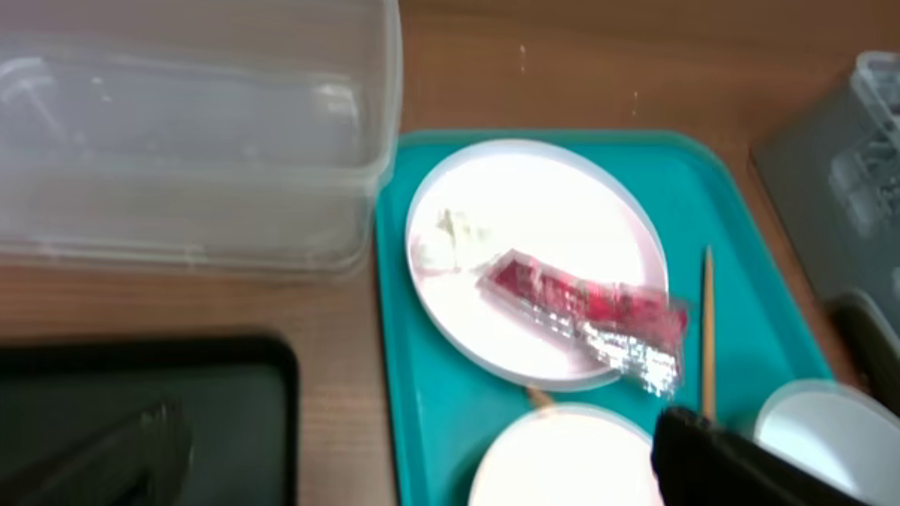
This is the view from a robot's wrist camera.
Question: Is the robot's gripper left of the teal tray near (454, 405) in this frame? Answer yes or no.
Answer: yes

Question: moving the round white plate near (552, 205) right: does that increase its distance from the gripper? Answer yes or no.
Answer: yes

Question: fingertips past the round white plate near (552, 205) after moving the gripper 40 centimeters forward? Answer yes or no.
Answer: yes

